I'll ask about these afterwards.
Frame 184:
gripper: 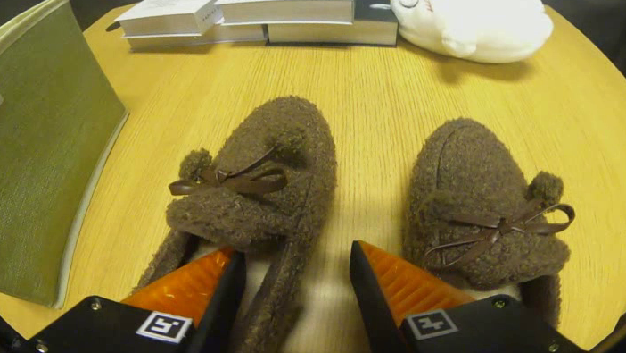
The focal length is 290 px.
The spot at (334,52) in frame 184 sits 0.304 meters from the camera.
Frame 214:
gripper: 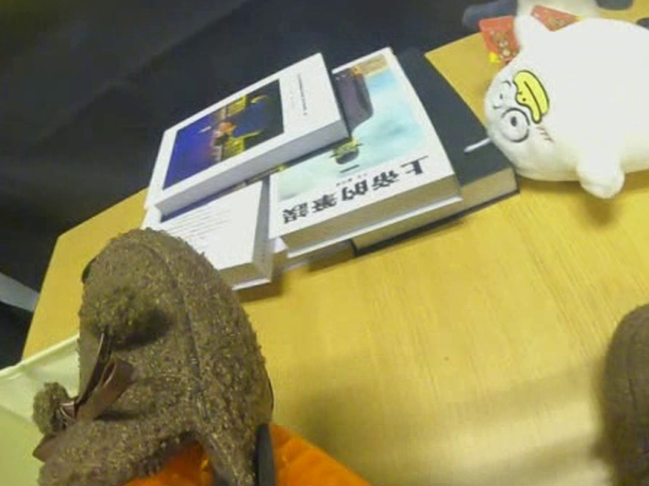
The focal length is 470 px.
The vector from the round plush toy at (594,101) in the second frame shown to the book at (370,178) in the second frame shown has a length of 0.203 meters.
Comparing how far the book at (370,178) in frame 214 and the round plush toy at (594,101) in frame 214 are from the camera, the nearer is the round plush toy.
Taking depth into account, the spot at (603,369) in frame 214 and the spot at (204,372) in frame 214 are 0.283 meters apart.
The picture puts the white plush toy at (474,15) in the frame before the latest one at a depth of 0.218 meters.
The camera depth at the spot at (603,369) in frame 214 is 0.280 meters.
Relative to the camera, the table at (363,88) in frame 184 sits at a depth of 0.271 meters.
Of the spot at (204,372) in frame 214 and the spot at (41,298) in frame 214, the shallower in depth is the spot at (204,372) in frame 214.
